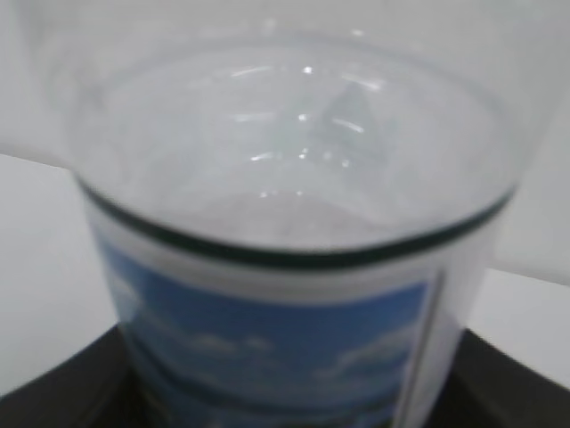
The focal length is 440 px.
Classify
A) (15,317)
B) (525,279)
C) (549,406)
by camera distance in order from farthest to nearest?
(525,279) → (15,317) → (549,406)

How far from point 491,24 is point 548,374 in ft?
0.895

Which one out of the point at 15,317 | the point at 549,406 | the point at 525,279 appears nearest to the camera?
the point at 549,406

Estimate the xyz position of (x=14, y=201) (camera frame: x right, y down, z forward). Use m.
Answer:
(-0.285, 0.005, 0.462)

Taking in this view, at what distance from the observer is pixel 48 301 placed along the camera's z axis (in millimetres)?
355

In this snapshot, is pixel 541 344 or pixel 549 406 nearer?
pixel 549 406

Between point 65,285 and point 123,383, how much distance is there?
34.5 centimetres

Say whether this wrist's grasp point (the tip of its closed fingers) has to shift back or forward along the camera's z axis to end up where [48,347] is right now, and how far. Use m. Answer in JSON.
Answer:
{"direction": "forward", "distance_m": 0.199}

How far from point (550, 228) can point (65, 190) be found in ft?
1.646

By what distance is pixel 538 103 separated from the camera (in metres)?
0.362

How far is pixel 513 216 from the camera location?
422 millimetres

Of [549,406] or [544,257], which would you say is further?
[544,257]

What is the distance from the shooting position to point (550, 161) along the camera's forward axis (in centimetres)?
38.5

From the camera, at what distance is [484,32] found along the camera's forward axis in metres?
0.345

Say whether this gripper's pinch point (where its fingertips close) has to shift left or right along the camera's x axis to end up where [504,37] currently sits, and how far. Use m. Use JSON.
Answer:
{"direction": "right", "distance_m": 0.171}

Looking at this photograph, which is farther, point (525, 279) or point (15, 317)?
point (525, 279)

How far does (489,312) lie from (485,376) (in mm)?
356

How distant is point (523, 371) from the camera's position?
73 millimetres

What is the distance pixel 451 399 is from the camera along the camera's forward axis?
7.0 centimetres

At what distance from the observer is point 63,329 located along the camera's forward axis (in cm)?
33.4

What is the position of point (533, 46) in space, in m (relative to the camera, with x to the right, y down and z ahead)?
(0.191, -0.116, 0.341)

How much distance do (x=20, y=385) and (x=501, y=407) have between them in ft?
1.067

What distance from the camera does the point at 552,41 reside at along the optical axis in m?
0.335

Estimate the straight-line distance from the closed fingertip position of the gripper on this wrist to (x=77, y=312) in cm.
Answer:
28.9

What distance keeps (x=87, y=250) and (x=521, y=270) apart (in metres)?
0.429

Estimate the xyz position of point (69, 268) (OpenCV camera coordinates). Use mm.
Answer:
(-192, 63, 389)

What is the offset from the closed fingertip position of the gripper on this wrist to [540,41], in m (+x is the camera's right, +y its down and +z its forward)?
(0.195, -0.145, 0.216)
